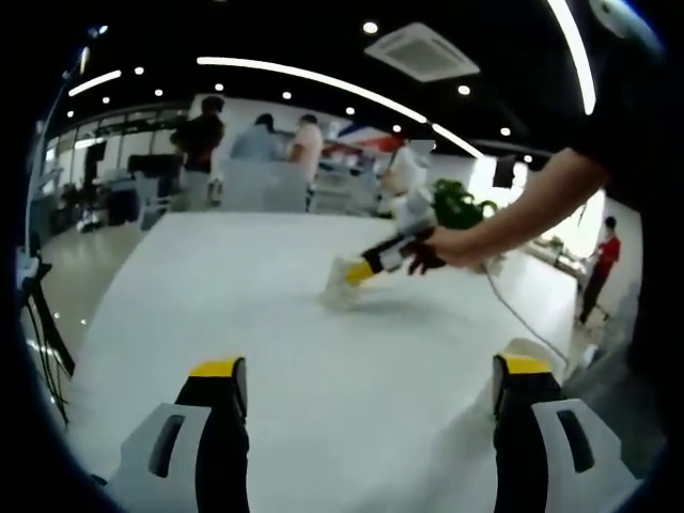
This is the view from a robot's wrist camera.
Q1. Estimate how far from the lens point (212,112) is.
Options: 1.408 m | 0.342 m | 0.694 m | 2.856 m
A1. 1.408 m

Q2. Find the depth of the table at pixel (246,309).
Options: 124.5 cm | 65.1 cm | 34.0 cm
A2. 34.0 cm

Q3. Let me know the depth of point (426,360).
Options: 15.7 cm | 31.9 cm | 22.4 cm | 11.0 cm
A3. 31.9 cm

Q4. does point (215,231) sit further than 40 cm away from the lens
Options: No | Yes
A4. Yes

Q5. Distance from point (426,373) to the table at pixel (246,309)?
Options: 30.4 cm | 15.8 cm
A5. 30.4 cm

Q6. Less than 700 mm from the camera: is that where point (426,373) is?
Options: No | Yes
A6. Yes

